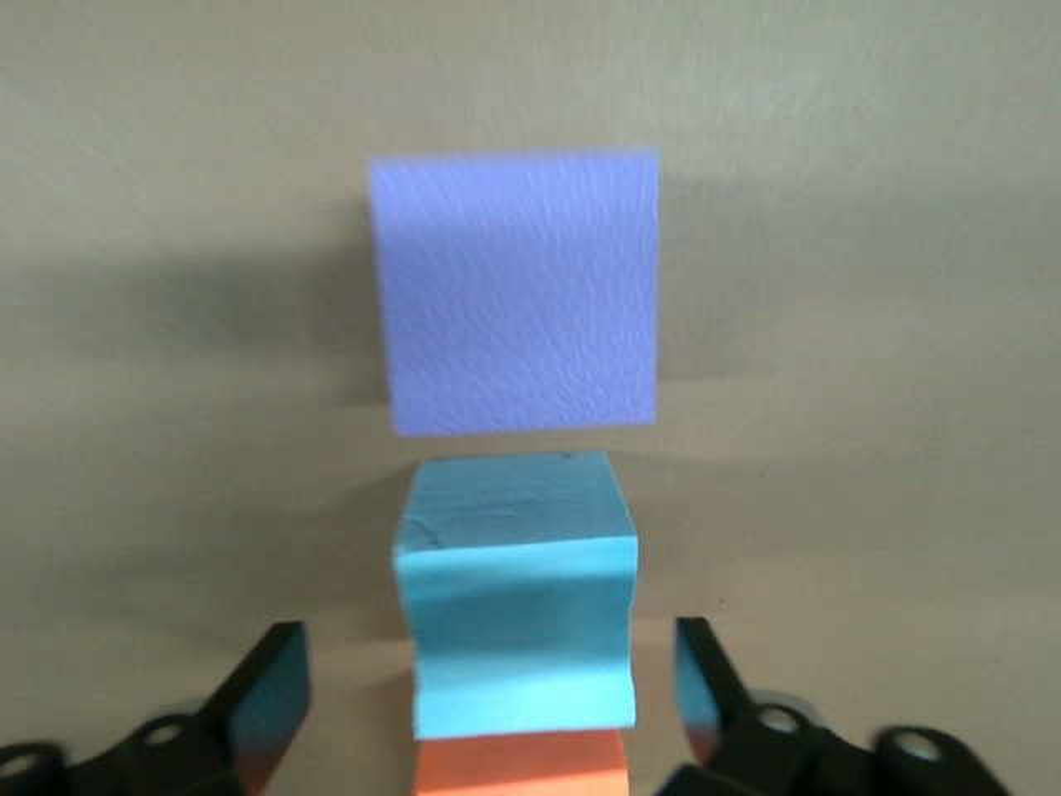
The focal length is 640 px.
is the purple block @ (518, 257) down or up from the orange block @ (542, 763) in the frame
up
Up or down in the image: which way must the blue block @ (518, 546) move to reach the orange block @ (542, 763)?
down
The purple block @ (518, 257) stays put; to reach it, must the orange block @ (542, 763) move farther from the camera or closer to it?
closer
Considering only width, is the purple block @ (518, 257) too wide to pass between fingers opened to 11 centimetres? Write 1 for yes and 0 for no.
0
